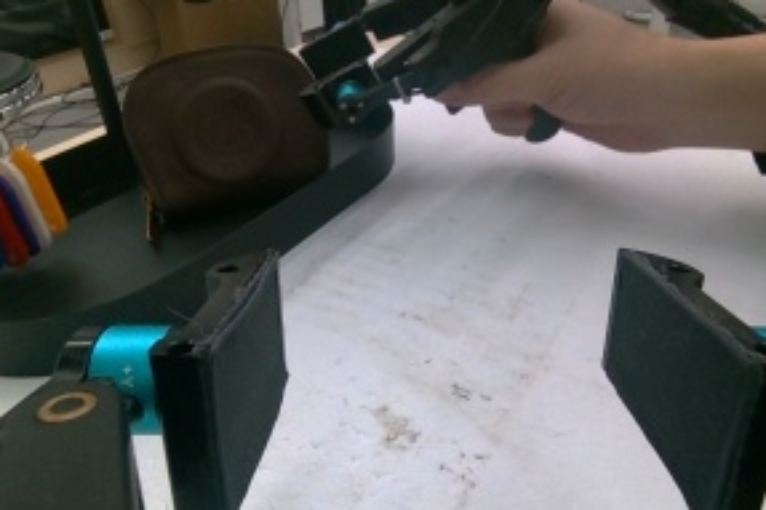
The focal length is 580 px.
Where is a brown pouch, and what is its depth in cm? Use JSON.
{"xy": [228, 142], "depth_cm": 31.3}
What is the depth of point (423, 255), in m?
0.30
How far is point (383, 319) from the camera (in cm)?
26.4
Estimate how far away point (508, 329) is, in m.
0.26
